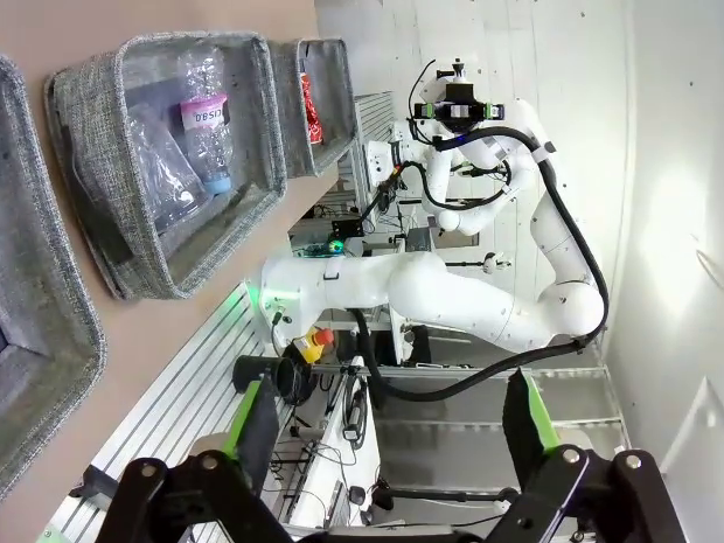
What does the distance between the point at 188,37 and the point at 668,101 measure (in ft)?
10.190

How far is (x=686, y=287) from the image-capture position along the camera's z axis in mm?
2198

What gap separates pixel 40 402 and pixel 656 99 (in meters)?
3.474

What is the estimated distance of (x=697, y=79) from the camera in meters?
1.751

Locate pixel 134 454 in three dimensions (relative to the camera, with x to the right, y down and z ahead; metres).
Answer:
(-0.334, 0.267, 0.518)

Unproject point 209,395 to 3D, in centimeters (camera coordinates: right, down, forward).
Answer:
(-28.1, 22.6, 72.2)

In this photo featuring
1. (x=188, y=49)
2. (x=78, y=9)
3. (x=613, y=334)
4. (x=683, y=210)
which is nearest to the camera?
(x=78, y=9)

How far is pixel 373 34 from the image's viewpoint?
122.55 inches

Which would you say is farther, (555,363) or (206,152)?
(555,363)

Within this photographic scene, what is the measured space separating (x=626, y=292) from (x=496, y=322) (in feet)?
10.875

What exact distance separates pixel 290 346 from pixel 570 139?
312.3cm

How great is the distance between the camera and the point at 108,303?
1.122 ft

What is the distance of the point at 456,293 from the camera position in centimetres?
78.2

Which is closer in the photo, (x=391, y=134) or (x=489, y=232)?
(x=391, y=134)

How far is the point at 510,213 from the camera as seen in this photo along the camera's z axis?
354.7 centimetres

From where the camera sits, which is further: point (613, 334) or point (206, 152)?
point (613, 334)

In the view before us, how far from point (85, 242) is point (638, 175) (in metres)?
3.706

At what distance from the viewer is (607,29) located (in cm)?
263.0

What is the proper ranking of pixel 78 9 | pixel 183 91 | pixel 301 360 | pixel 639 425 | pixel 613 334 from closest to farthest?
1. pixel 78 9
2. pixel 183 91
3. pixel 301 360
4. pixel 639 425
5. pixel 613 334

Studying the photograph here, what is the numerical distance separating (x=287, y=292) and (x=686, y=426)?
107.91 inches

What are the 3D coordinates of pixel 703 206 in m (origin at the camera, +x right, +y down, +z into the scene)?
(2.044, -0.403, 1.928)

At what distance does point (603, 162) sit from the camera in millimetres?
3127

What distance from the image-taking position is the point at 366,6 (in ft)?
9.869
